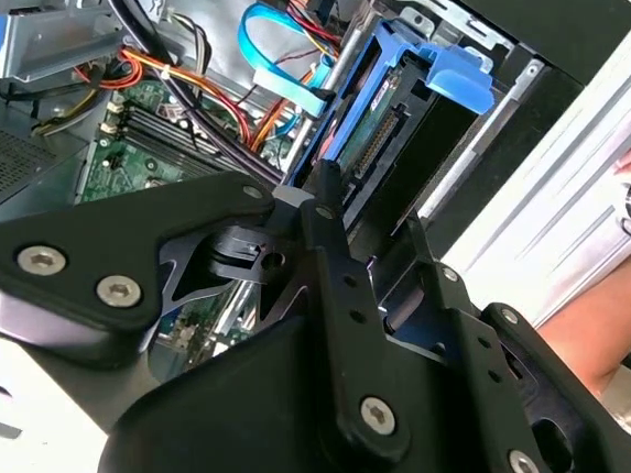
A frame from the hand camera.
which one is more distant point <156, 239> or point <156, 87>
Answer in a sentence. Point <156, 87> lies farther out.
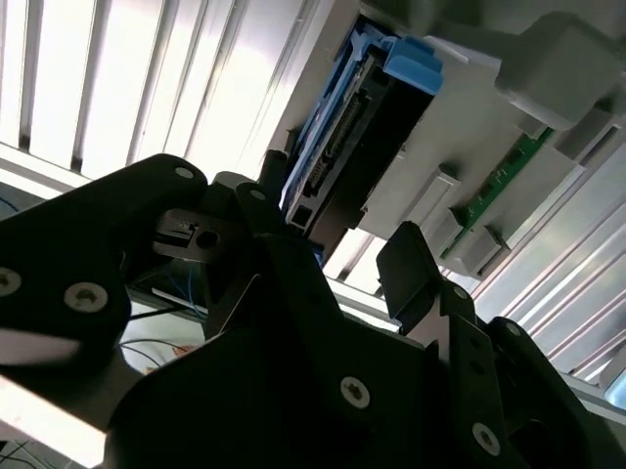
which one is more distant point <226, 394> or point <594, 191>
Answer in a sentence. Point <594, 191> lies farther out.
